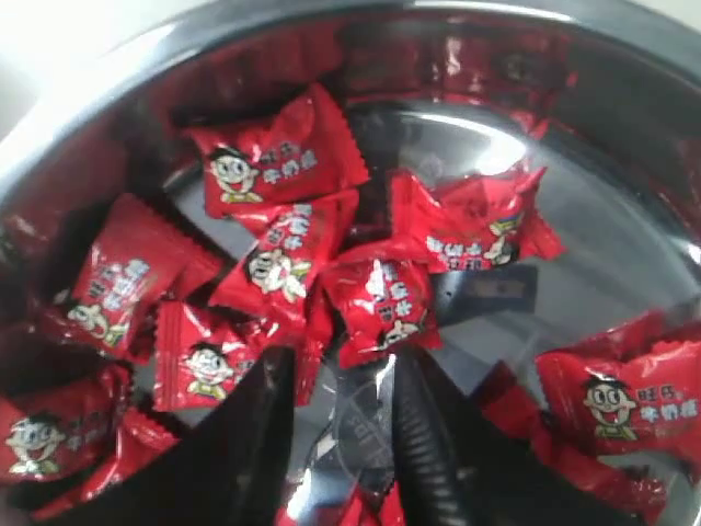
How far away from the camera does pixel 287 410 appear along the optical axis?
0.104 metres

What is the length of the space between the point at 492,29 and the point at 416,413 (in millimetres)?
75

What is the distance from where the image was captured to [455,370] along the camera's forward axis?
0.496ft

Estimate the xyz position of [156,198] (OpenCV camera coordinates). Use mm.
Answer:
(-50, -11, 141)

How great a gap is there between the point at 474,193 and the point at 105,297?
0.306 feet

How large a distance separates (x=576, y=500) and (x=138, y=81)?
102 mm

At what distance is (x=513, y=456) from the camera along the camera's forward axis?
76 millimetres

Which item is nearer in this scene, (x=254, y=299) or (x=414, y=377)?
(x=414, y=377)

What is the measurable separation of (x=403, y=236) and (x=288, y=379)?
4.7cm

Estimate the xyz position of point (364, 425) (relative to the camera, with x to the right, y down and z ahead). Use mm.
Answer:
(4, 52, 153)

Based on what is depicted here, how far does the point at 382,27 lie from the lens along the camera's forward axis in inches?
4.36

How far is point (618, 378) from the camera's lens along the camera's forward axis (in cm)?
13.8

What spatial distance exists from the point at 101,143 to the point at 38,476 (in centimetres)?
8.2

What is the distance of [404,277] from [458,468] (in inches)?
2.54

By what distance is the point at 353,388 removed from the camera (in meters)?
0.152

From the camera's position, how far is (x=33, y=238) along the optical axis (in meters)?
0.126

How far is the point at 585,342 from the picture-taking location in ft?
0.482

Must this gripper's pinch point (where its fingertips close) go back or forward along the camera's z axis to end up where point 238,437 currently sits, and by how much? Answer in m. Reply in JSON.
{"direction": "back", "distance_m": 0.042}

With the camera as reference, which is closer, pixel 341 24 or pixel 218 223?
pixel 341 24

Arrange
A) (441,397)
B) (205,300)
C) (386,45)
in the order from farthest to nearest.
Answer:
(205,300) > (386,45) > (441,397)

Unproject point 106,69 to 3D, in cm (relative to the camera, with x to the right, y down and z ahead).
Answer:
(-4.7, -3.4, 10.7)

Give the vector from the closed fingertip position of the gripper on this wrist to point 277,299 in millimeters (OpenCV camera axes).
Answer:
(-17, -18, 12)

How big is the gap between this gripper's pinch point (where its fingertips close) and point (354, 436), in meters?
0.041

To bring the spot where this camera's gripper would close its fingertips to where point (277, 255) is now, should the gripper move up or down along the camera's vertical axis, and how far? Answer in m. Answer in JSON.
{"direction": "up", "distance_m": 0.028}

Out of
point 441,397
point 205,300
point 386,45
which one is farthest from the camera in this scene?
point 205,300

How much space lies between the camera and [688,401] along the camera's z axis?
0.445ft

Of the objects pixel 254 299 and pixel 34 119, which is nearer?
pixel 34 119
